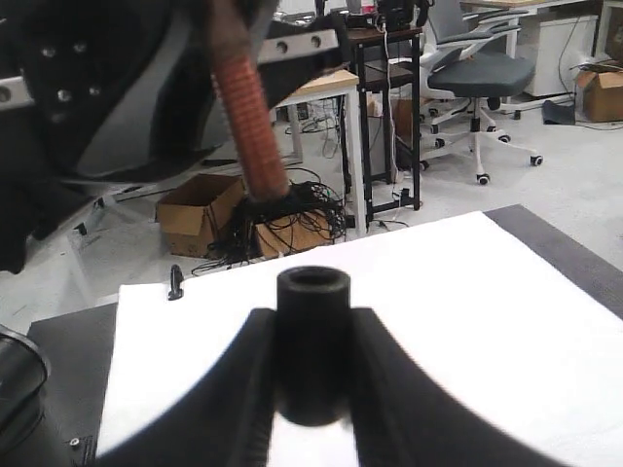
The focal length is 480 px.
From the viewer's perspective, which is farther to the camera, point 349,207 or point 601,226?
point 349,207

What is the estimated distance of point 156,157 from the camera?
5.59 inches

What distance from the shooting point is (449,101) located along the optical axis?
120.72 inches

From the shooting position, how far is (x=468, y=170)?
2578 millimetres

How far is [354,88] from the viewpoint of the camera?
174.2 centimetres

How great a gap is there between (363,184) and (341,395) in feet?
6.341

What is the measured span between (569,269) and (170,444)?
70.5cm

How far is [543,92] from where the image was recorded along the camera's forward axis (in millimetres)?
3267

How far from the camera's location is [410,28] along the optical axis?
6.550ft

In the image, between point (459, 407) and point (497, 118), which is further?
point (497, 118)

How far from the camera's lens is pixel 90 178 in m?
0.137

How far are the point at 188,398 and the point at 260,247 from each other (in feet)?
6.192

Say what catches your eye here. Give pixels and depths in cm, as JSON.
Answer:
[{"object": "smooth black tubular sleeve", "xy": [311, 293], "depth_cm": 10.4}]

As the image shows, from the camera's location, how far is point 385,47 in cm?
197.0

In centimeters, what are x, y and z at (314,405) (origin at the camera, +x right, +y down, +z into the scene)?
(0.1, 4.3, 10.7)

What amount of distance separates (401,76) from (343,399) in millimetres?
2135

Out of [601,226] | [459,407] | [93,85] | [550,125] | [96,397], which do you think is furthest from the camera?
[550,125]

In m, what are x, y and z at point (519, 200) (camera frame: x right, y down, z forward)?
(0.959, -0.049, 2.224)
